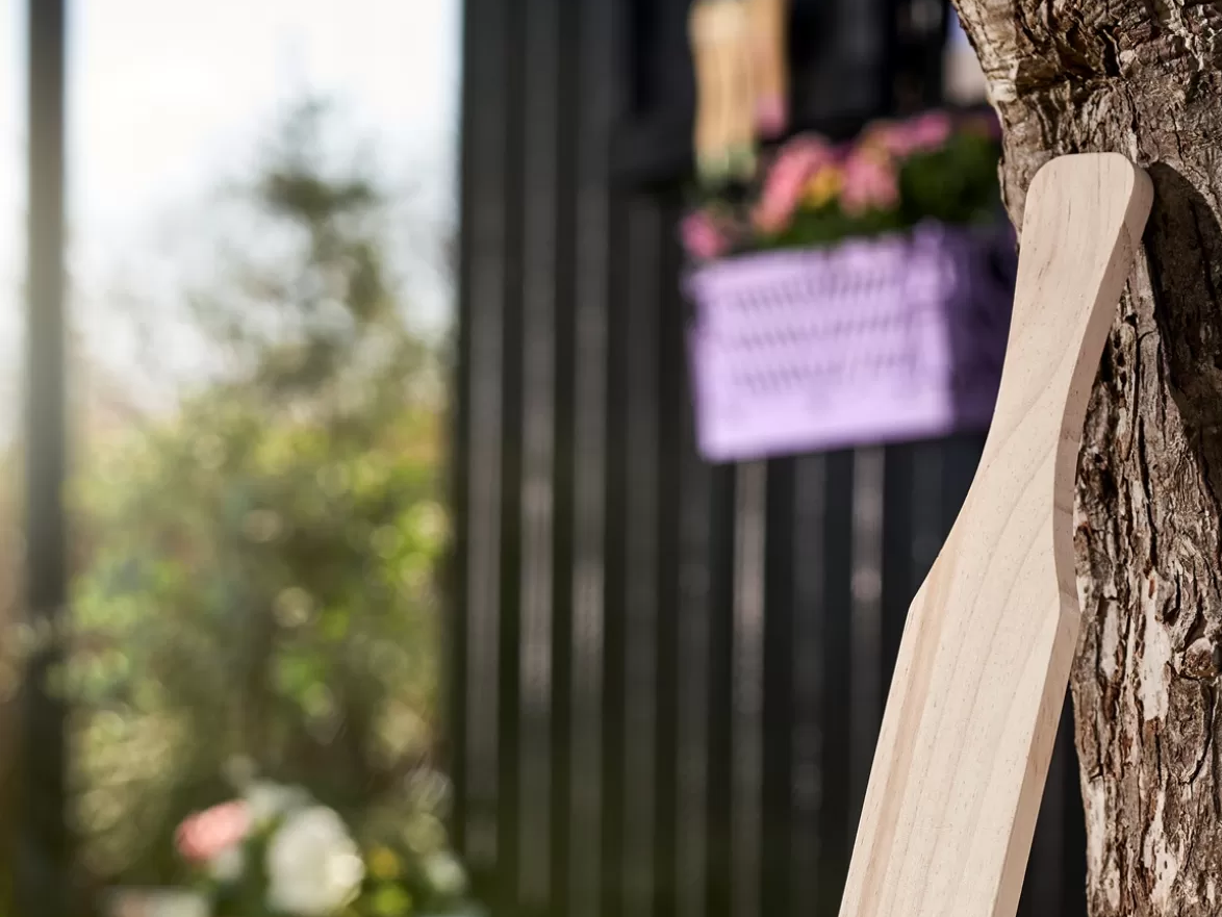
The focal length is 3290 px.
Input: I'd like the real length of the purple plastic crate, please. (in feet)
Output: 0.7
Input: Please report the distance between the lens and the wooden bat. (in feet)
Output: 3.7
